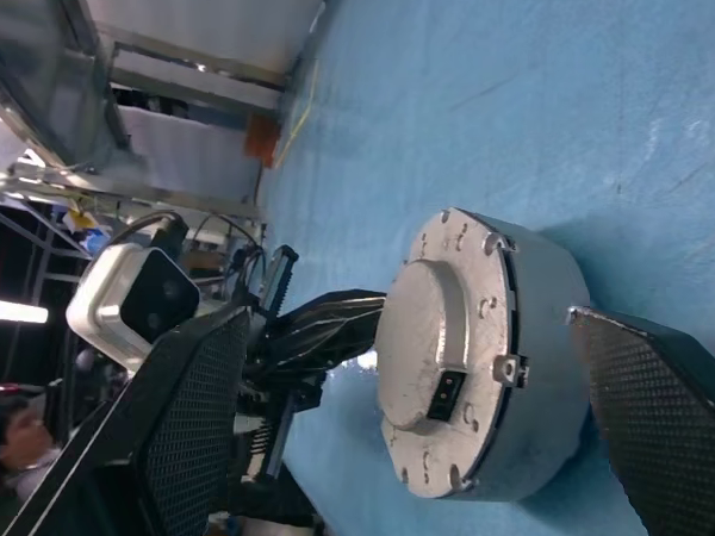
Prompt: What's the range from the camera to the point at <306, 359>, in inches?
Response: Somewhere near 8.6 inches.

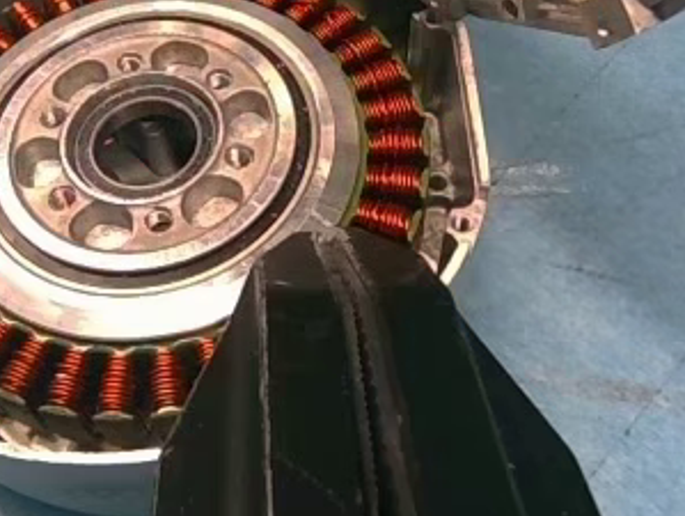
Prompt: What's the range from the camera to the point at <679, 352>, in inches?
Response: Somewhere near 5.7 inches.

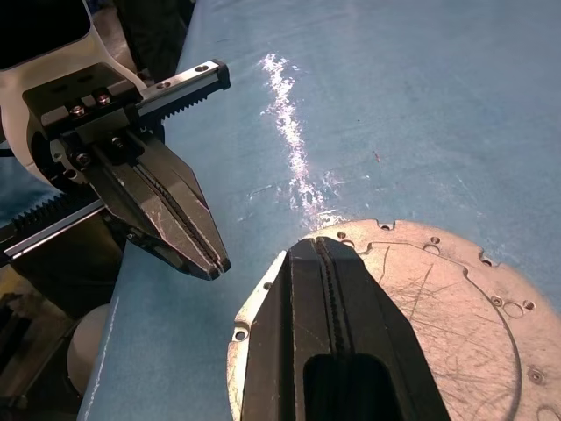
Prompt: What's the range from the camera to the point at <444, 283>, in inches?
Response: Somewhere near 4.6 inches.

